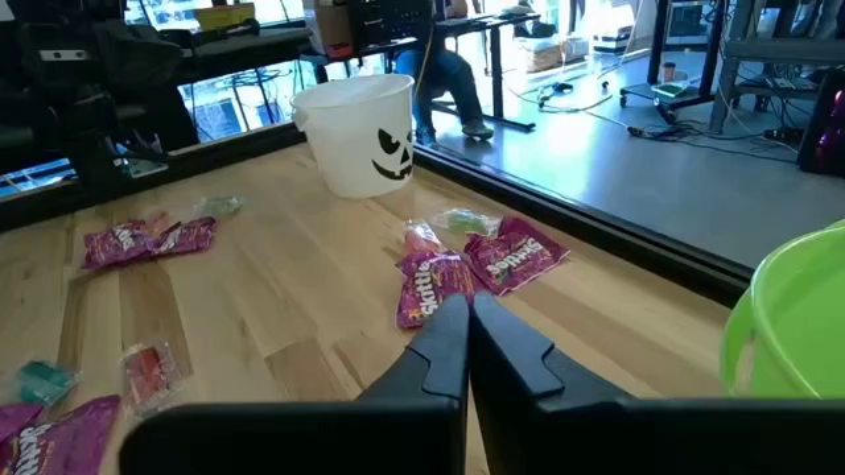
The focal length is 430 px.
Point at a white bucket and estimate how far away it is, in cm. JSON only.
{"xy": [353, 111], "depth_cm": 45.0}
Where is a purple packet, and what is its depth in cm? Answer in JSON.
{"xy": [511, 257], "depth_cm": 36.2}
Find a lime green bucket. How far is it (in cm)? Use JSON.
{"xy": [787, 316], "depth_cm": 16.6}
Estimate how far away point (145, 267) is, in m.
0.439
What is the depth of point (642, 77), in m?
3.925
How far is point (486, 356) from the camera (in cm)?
8.2
